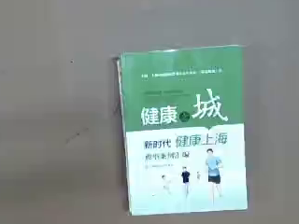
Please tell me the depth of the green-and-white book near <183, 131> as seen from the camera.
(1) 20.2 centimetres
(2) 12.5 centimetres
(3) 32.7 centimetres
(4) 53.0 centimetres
(4) 53.0 centimetres

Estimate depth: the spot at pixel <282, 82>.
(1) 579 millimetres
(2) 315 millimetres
(1) 579 millimetres

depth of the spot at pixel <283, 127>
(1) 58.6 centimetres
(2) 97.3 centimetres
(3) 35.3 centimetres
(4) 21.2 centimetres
(1) 58.6 centimetres

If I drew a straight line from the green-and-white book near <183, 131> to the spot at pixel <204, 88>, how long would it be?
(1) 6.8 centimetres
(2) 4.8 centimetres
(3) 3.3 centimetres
(1) 6.8 centimetres

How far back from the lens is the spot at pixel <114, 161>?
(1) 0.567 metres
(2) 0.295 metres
(1) 0.567 metres

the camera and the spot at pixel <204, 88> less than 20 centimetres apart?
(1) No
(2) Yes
(1) No

